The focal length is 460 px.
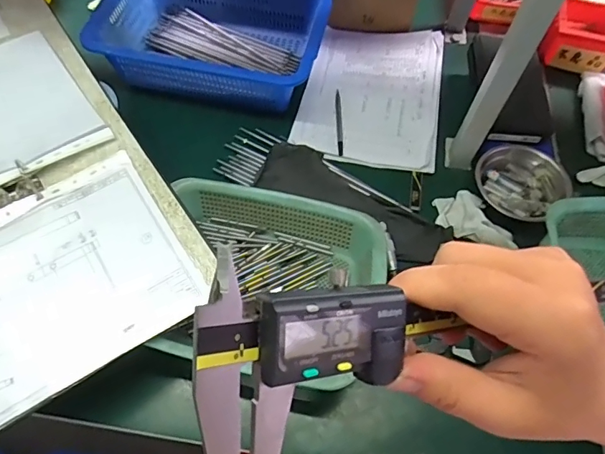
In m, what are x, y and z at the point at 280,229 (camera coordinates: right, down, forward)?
(-0.030, 0.003, 0.617)

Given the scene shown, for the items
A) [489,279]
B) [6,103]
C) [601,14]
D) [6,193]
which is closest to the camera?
[489,279]

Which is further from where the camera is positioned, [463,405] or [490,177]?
[490,177]

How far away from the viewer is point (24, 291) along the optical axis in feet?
1.605

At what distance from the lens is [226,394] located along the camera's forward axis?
14.5cm

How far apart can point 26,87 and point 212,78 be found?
0.838ft

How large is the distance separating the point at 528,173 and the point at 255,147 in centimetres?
40.0

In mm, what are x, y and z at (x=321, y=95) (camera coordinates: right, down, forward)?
(32, -215, 755)

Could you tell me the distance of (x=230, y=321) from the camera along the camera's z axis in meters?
0.143

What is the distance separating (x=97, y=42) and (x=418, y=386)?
0.673 meters

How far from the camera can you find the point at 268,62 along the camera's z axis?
748 millimetres

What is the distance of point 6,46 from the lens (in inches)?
24.72

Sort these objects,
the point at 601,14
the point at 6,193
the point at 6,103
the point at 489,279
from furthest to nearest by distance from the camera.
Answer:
the point at 601,14 > the point at 6,103 > the point at 6,193 > the point at 489,279

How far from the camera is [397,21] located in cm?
78.6

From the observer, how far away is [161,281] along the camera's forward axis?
50.2 cm

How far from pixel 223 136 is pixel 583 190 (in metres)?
0.566

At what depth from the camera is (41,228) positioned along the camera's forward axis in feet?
1.721

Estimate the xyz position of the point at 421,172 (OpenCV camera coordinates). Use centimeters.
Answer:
(17.6, -8.1, 68.0)

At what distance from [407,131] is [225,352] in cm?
63.4

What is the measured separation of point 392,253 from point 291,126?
263 millimetres

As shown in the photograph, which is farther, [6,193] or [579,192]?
[579,192]

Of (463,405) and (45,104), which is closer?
(463,405)

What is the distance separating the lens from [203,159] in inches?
32.41
